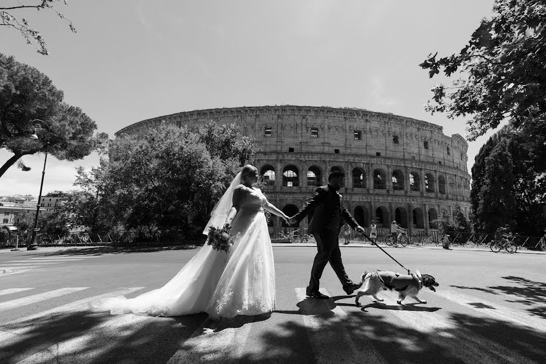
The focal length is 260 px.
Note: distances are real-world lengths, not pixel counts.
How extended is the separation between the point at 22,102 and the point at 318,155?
2873 centimetres

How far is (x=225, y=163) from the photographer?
71.1 ft

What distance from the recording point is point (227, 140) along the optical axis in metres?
24.6

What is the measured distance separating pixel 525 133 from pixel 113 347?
29.4 feet

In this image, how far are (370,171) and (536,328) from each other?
3395 cm

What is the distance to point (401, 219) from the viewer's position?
3697 cm

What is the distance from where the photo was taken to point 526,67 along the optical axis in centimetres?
467

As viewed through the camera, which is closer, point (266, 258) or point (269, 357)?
point (269, 357)

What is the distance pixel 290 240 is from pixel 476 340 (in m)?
21.2

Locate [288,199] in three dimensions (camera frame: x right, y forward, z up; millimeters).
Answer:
(1994, 33688, -2229)

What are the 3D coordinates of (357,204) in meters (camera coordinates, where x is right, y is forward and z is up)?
(11.17, 34.50, -2.92)

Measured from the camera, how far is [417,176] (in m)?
38.0

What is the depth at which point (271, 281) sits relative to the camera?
372cm

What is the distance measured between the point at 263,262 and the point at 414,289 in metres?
2.42

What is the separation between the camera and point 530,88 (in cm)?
496

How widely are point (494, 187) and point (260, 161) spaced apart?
24.9 meters

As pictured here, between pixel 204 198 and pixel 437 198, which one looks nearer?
pixel 204 198

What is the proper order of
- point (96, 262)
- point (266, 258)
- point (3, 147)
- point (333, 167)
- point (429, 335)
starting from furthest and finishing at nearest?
point (333, 167) → point (3, 147) → point (96, 262) → point (266, 258) → point (429, 335)

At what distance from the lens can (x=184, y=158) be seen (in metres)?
18.3

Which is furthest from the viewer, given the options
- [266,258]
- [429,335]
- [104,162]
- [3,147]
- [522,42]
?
[104,162]

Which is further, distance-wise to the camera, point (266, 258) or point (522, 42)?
point (522, 42)

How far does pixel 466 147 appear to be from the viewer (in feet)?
151

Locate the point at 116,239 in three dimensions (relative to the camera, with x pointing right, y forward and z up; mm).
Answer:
(-13543, 22656, -4970)
